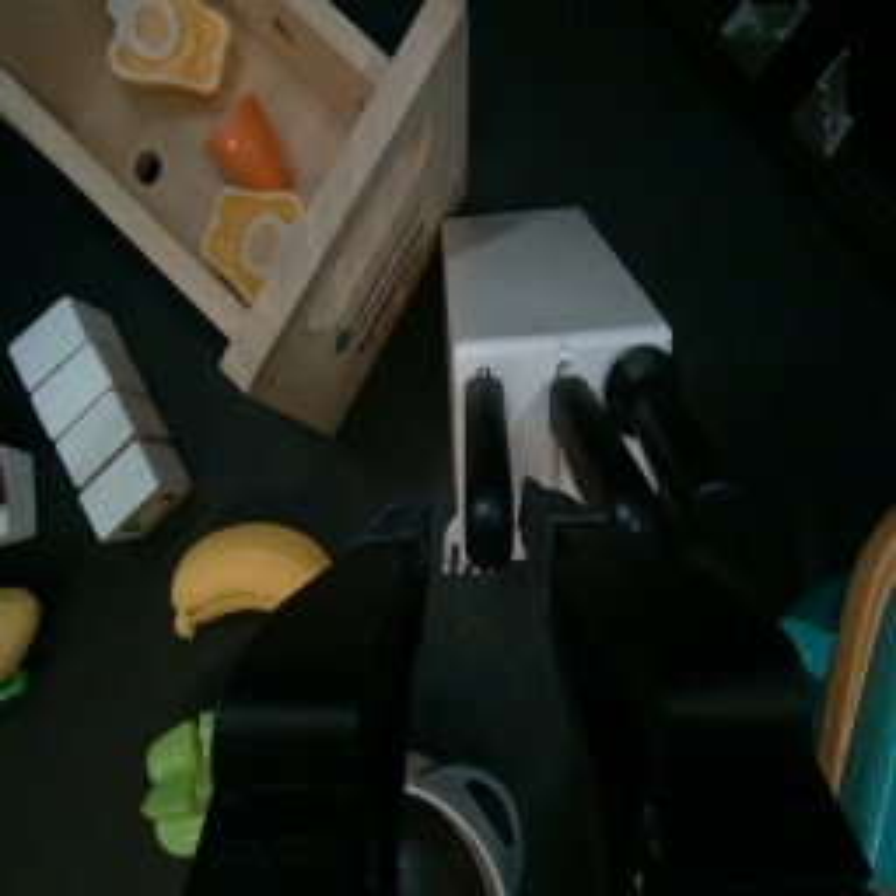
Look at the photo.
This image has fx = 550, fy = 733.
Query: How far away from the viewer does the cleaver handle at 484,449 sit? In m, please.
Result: About 0.145 meters.
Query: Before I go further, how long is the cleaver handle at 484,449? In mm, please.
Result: I make the cleaver handle at 484,449 about 52 millimeters.
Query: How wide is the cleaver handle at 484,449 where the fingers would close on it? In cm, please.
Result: Roughly 1.1 centimeters.
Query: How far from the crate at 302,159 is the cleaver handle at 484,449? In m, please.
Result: About 0.221 meters, straight-line.
